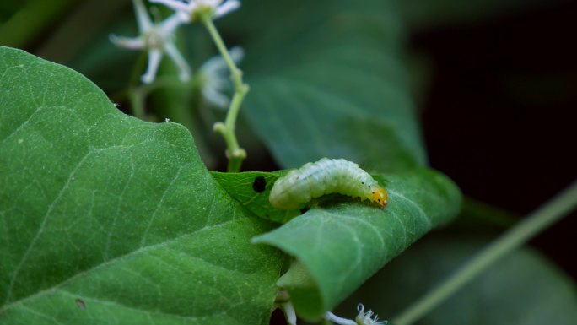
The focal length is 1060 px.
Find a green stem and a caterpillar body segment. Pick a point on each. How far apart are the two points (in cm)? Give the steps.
Green stem: pixel (235, 101), depth: about 18.7 cm
Caterpillar body segment: pixel (326, 184), depth: about 17.0 cm
Difference in the image plane: about 2.1 cm
Depth difference = 18.7 - 17.0 = 1.7 cm
Straight-line distance = sqrt(difference in the image plane^2 + depth difference^2) = sqrt(2.1^2 + 1.7^2) = 2.7 cm
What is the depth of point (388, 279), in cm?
24.1
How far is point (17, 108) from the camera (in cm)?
16.0
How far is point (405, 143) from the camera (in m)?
0.23
